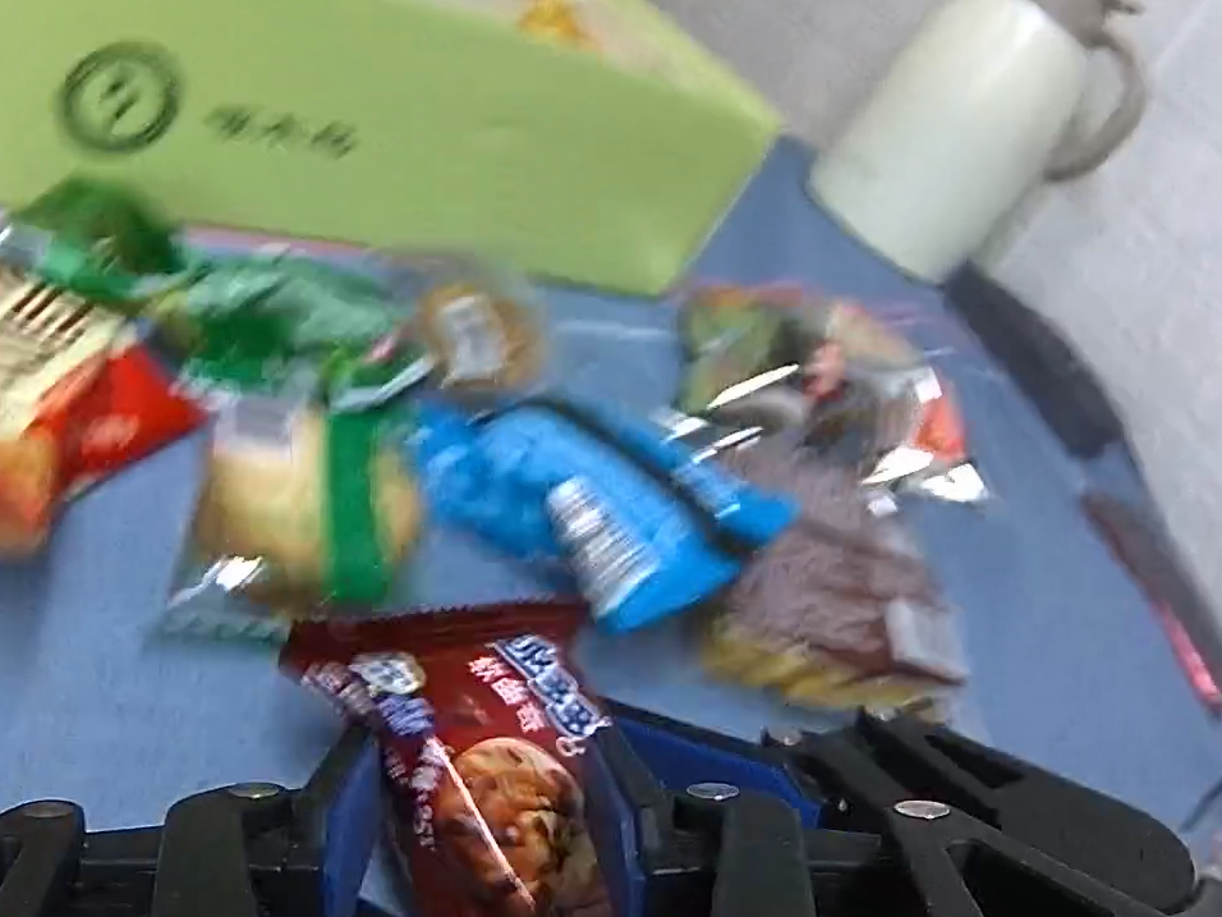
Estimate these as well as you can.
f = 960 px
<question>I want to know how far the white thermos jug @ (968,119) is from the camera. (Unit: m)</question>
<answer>Roughly 0.531 m from the viewpoint.</answer>
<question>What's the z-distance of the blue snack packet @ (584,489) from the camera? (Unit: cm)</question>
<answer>23.3 cm from the camera.</answer>
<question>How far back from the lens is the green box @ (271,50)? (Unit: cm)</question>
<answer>About 24.2 cm from the camera.</answer>
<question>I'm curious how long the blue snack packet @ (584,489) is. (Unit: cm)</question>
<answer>9.1 cm, roughly.</answer>
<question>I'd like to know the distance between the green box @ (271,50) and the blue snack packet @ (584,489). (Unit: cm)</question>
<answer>Best guess: 15.3 cm.</answer>
